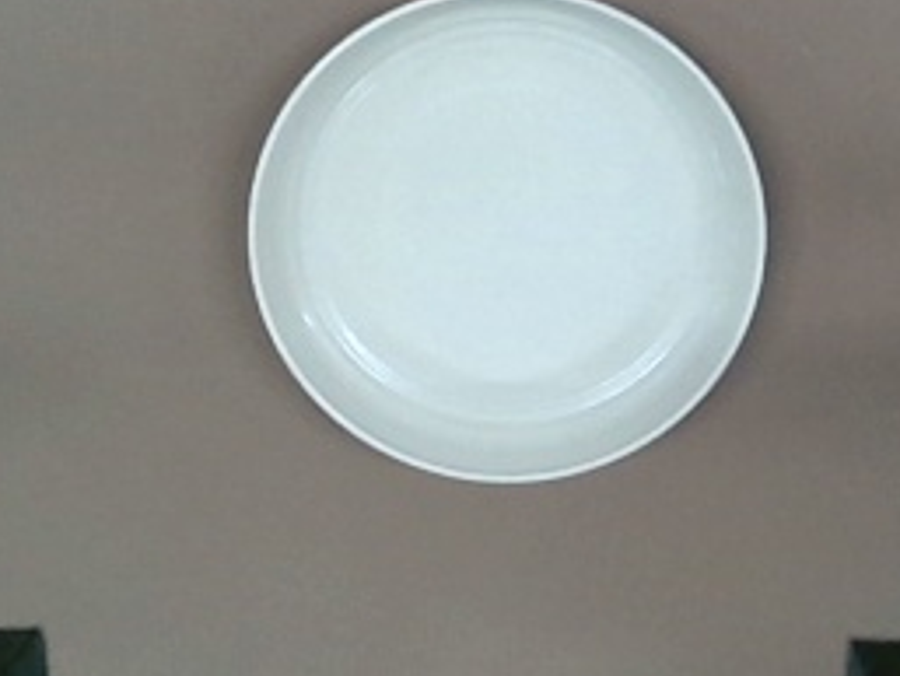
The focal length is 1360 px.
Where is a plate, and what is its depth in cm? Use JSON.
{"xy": [506, 190], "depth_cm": 53.5}
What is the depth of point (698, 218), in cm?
53.3
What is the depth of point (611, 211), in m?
0.537
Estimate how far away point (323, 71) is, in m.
0.505
